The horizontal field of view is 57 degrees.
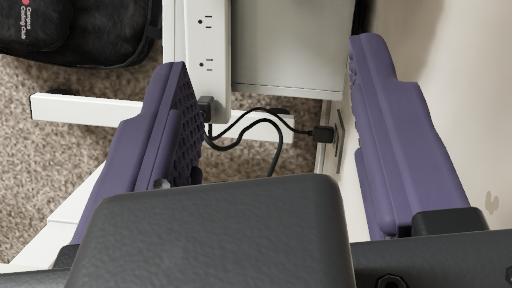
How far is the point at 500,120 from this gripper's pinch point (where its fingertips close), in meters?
0.102

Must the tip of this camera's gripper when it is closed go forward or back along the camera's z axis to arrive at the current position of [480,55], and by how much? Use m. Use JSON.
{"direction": "forward", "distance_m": 0.062}

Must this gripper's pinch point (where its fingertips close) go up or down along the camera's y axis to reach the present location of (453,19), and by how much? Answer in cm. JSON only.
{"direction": "up", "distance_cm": 4.9}

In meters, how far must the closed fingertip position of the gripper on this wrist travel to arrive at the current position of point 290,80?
0.436

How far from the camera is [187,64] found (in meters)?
0.564

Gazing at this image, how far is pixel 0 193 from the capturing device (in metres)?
1.200

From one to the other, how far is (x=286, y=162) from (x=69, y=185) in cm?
54.6

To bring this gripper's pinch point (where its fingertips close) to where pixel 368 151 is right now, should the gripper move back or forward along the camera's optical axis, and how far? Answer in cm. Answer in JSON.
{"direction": "back", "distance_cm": 5.2}

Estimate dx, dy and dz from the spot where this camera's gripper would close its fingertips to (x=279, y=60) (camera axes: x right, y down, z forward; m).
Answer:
(0.024, -0.083, 0.423)

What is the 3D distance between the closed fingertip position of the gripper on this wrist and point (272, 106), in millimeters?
900

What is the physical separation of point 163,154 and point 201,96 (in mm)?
456

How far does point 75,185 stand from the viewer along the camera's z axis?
117.2 centimetres

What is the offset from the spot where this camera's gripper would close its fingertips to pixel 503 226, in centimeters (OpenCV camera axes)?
(9.1, 5.2, 2.5)

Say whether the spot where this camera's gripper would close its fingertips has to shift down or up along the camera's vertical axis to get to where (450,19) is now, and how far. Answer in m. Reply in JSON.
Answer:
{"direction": "up", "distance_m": 0.051}

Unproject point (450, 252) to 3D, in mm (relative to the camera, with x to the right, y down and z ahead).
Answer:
(29, 16, 69)

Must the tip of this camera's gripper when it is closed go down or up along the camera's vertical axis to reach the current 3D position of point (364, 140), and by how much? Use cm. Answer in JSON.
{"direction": "down", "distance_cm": 1.9}

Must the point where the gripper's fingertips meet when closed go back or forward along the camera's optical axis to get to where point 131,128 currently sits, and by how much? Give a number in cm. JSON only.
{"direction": "back", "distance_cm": 3.1}

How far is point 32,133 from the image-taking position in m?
1.132

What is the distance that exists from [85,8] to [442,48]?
2.627 ft

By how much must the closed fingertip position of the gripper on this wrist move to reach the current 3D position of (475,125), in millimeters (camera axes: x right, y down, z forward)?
(97, 11, 60)
